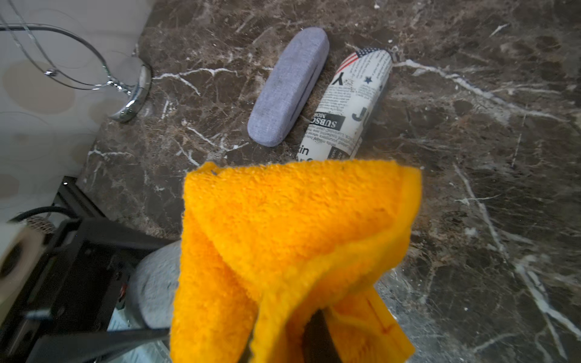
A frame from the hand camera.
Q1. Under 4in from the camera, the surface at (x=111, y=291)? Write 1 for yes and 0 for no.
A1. 0

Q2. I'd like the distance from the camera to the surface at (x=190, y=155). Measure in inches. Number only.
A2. 14.1

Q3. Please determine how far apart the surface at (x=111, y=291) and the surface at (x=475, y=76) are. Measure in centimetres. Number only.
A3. 41.3

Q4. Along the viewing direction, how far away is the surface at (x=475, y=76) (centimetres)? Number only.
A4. 21.1

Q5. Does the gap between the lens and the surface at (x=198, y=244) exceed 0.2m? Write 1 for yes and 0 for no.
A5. 0

